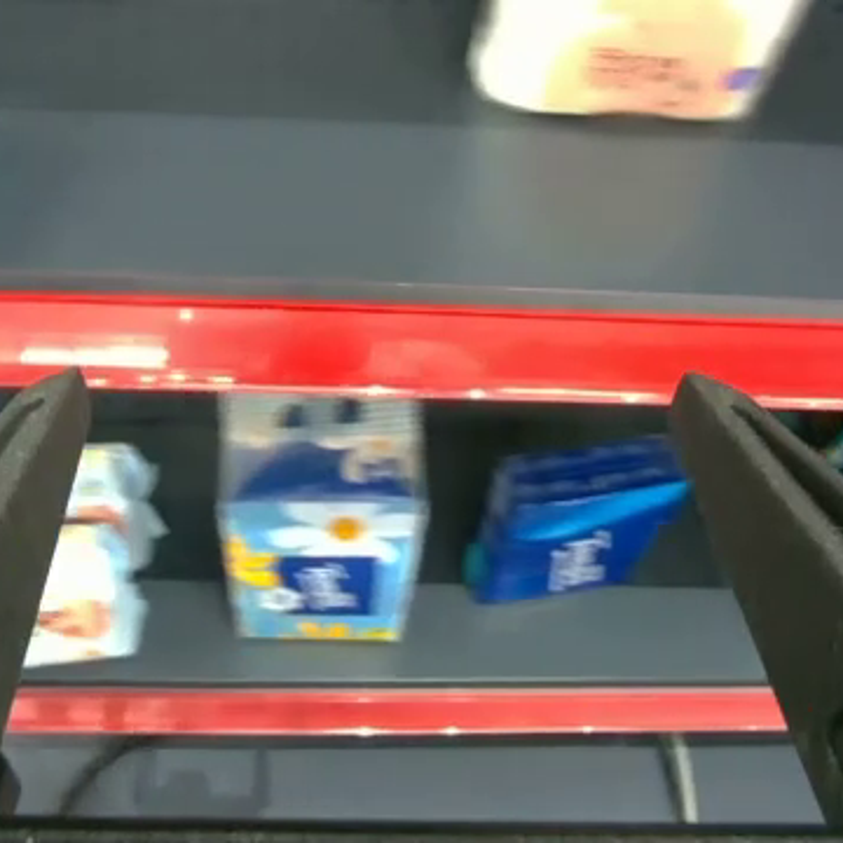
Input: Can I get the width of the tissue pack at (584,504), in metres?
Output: 0.160 metres.
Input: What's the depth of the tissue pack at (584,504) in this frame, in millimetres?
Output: 600 millimetres.
